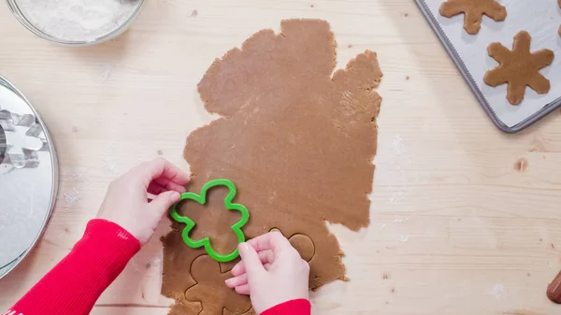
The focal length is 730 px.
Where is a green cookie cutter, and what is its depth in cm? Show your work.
Pixel: (228, 207)
Opposite edges: (206, 183), (221, 262)
Size in the image = √((221 − 206)² + (262 − 183)²) = 80 px
Physical size ≈ 9.0 cm
Depth = focal length × physical size ÷ size in the image = 730 × 9.0 ÷ 80 = 82.1 cm
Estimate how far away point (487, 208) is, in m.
0.85
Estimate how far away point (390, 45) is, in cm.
85.4
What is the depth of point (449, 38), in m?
0.85
